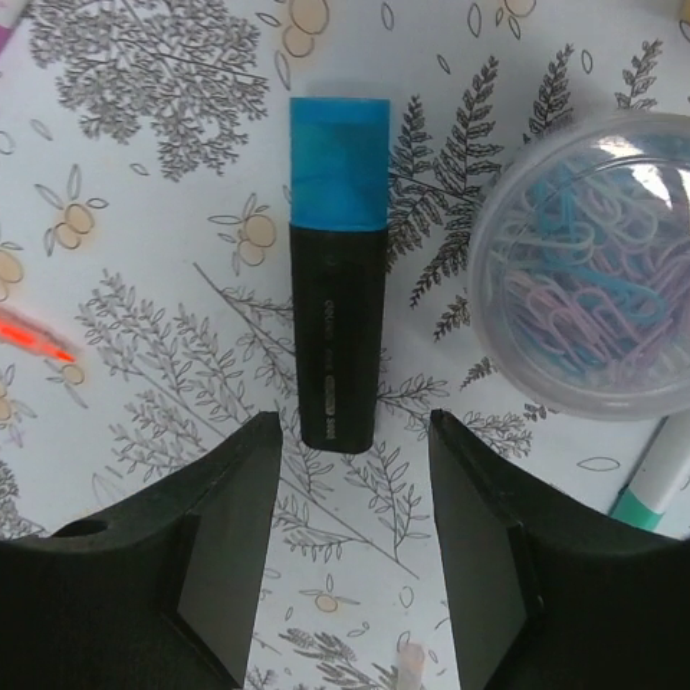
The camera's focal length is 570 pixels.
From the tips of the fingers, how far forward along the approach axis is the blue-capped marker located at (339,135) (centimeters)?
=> 5.0 centimeters
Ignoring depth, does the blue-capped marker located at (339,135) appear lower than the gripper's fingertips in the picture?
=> no
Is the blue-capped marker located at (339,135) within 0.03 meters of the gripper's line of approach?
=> no
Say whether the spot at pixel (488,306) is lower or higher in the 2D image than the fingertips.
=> higher
